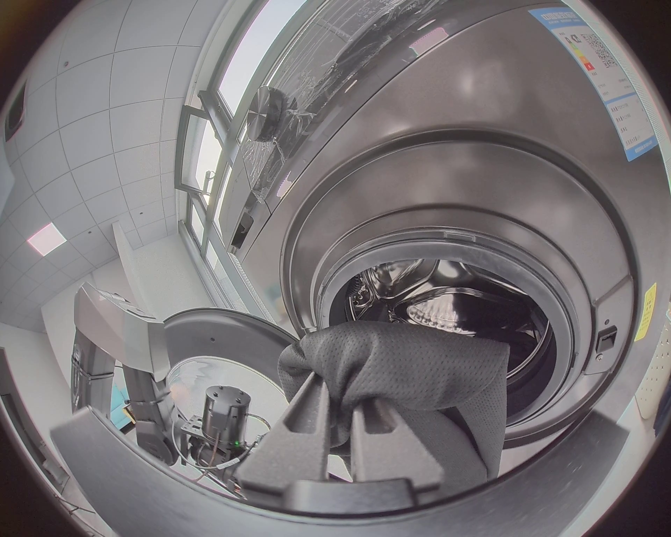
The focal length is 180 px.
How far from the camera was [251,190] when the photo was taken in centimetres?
20.4

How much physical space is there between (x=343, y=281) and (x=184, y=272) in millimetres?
3726

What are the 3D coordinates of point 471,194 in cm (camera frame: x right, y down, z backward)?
(8.9, -4.9, -9.7)

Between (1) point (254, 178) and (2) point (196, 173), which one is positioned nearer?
(1) point (254, 178)

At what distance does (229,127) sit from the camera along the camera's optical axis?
1.203m

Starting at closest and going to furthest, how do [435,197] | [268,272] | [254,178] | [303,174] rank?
1. [435,197]
2. [303,174]
3. [254,178]
4. [268,272]

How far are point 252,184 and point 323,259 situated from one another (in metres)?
0.128

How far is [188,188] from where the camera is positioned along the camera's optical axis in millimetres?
2039

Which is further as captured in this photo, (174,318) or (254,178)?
(174,318)

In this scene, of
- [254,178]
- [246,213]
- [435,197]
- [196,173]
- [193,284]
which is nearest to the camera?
[435,197]

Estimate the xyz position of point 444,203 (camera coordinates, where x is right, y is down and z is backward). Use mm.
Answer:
(76, -45, -111)

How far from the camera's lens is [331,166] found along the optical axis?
13.8cm

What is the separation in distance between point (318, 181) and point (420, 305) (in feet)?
1.529

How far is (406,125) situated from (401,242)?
8.4cm

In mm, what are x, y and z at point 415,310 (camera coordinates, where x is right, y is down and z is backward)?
(239, 127, -510)

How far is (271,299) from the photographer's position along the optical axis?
0.325 metres

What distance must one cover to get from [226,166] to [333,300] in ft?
6.616

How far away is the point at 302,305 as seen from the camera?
0.290 m

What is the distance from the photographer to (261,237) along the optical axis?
253 millimetres

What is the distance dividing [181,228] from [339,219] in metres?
3.894

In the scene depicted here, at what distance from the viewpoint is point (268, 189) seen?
0.195m

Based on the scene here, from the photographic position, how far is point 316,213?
0.609ft

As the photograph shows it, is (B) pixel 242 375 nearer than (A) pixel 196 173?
Yes
